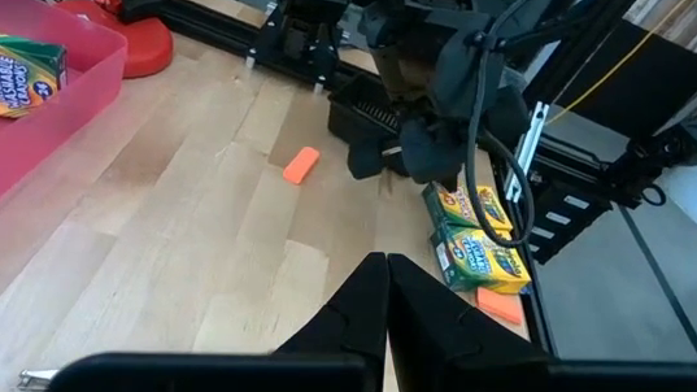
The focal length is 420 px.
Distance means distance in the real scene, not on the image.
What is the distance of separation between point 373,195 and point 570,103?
10.578 feet

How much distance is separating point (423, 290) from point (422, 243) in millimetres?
418

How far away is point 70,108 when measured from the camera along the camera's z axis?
1.284 feet

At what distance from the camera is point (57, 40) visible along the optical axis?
458 millimetres

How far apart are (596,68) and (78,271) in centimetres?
351.6

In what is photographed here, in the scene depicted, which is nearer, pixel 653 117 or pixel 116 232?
pixel 116 232

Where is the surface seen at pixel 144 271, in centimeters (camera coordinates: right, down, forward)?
(-17.1, 6.4, 34.9)

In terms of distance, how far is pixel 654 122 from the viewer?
332.4 centimetres

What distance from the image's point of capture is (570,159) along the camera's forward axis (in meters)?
0.74

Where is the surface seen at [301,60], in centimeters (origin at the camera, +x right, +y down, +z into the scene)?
(-7.0, -20.3, 63.0)

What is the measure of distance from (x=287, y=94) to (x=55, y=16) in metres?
0.28

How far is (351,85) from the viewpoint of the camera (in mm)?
589

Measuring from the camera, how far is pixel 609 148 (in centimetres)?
319.7

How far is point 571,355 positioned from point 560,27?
1.47 m

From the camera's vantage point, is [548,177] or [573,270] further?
[573,270]

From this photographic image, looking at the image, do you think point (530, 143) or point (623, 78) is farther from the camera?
point (623, 78)

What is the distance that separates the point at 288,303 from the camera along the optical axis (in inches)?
14.88

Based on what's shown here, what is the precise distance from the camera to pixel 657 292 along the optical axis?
2.12 m

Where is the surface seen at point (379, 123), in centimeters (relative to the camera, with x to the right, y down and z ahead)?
(4.0, -9.2, 53.7)

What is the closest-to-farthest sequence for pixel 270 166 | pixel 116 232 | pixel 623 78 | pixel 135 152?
pixel 116 232
pixel 135 152
pixel 270 166
pixel 623 78

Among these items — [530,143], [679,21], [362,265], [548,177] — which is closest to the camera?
[362,265]

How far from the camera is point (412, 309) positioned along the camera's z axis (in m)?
0.07

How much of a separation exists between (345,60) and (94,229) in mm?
506
